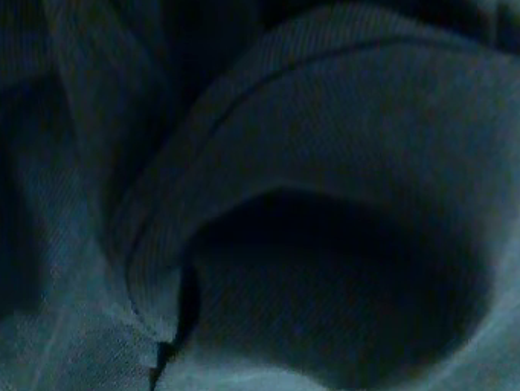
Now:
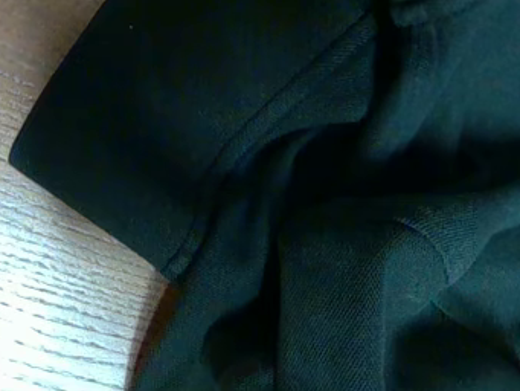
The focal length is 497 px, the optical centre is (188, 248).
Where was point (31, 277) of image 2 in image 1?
out of view
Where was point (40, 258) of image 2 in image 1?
out of view
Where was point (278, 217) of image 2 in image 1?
out of view
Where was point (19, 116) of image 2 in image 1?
out of view
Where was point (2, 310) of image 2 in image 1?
out of view
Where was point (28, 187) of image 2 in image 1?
out of view
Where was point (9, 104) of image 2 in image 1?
out of view
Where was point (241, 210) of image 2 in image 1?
out of view
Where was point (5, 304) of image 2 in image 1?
out of view
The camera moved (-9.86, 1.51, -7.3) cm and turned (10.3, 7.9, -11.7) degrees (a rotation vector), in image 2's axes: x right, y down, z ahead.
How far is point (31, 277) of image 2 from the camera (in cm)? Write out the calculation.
Same point in image 1: out of view, so can't triangulate
Depth by eye: about 17.4 cm
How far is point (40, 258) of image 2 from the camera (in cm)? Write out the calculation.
Same point in image 1: out of view, so can't triangulate
Depth by eye: about 17.4 cm
